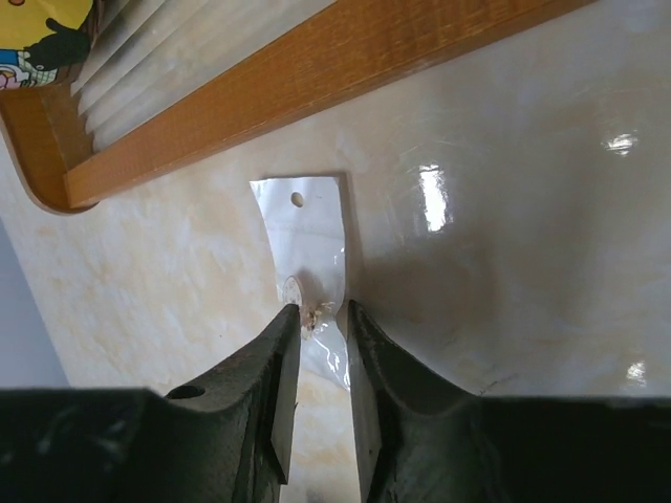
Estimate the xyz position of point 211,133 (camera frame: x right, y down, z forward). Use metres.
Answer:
(-0.040, -0.039, 0.133)

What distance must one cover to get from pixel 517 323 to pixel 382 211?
0.168 ft

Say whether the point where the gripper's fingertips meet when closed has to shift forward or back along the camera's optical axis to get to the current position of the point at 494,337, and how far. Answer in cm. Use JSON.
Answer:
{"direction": "back", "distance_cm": 3.0}

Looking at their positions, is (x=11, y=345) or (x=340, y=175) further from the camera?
(x=11, y=345)

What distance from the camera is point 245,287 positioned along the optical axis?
7.59 inches

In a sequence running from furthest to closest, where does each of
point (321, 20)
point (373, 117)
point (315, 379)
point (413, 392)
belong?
point (315, 379) → point (373, 117) → point (321, 20) → point (413, 392)

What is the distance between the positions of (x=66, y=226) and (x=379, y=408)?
0.36 meters

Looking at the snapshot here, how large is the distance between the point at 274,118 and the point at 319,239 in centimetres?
5.0

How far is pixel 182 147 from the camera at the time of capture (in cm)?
14.6

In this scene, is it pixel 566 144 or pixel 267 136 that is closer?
pixel 566 144

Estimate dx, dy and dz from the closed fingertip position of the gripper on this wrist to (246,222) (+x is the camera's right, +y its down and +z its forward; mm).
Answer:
(-34, -34, 27)

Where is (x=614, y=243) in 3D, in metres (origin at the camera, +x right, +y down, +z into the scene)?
(0.063, -0.003, 0.092)

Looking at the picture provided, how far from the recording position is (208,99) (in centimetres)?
13.0

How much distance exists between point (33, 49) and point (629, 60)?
0.20 meters

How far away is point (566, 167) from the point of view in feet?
0.30

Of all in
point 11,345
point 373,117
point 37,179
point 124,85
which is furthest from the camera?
point 11,345

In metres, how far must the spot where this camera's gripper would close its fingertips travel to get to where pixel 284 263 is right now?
0.03

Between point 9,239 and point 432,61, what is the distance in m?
0.58

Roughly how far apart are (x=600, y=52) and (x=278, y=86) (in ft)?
0.24

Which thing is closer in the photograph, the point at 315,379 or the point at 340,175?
the point at 340,175

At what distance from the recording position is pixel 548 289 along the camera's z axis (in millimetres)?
104

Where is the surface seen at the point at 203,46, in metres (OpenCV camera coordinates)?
(-0.051, -0.080, 0.157)

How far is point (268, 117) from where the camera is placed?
0.376 ft

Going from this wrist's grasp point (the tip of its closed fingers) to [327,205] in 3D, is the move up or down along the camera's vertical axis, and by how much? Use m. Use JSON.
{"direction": "up", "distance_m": 0.037}

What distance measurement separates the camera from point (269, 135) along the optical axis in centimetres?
15.1

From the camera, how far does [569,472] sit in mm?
30

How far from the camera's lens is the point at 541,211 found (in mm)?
99
